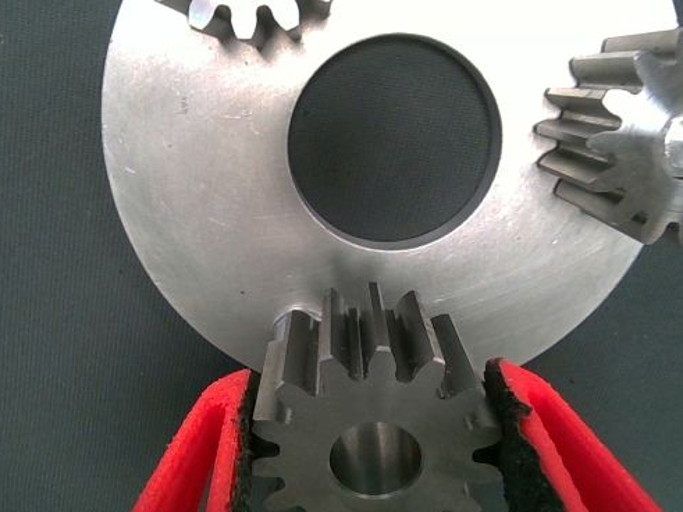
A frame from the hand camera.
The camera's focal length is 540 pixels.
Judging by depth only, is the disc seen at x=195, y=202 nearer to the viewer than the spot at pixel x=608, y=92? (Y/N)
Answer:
N
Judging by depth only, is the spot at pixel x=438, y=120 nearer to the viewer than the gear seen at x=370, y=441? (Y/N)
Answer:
N
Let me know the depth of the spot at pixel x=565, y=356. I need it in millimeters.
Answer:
155 millimeters
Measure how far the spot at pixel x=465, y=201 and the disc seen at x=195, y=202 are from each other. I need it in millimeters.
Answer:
68 millimeters
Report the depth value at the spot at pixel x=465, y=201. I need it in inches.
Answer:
5.5 inches
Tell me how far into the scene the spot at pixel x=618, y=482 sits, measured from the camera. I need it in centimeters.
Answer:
6.9 centimeters
